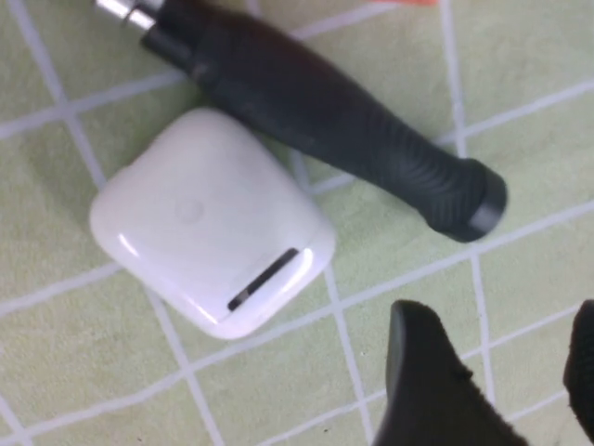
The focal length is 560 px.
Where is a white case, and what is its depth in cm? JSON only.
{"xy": [213, 218], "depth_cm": 13.0}
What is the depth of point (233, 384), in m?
0.169
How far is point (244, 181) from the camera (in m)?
0.131
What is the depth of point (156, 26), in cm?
12.3
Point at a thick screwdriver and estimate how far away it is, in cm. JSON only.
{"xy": [325, 115], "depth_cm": 13.4}
